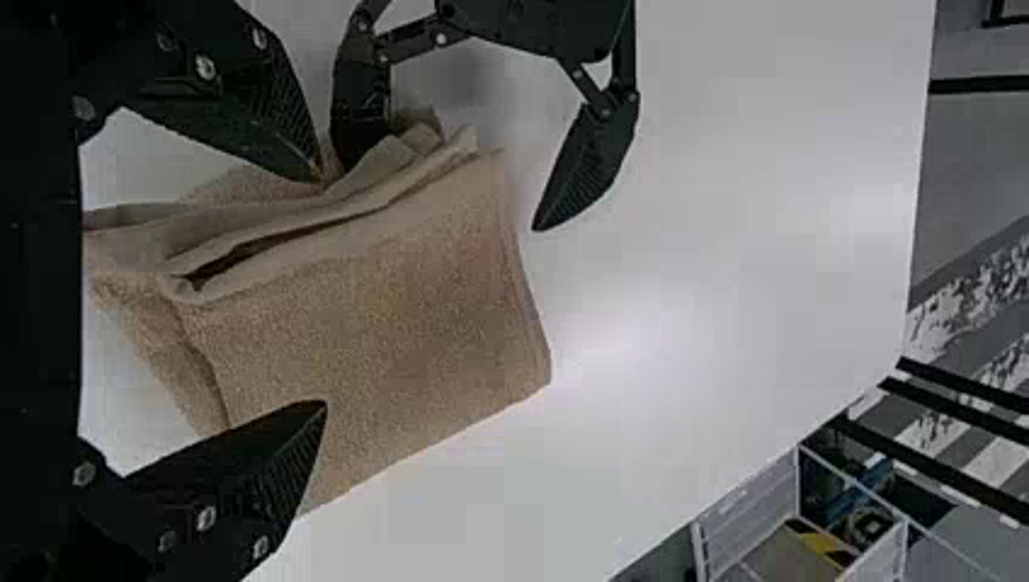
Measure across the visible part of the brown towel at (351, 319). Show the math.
Actual span ≈ 19.2 cm
Edge pixels: (157, 372), (522, 274)
Span in the image = √((522 − 157)² + (372 − 274)²) = 378 px
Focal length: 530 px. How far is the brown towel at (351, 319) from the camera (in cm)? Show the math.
Depth = focal length × actual span ÷ span in the image = 530 × 19.2 ÷ 378 = 26.9 cm
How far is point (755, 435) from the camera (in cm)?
55.5
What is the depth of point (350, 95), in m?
0.246
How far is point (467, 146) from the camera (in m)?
0.271
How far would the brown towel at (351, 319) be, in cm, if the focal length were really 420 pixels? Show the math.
Depth = focal length × actual span ÷ span in the image = 420 × 19.2 ÷ 378 = 21.3 cm
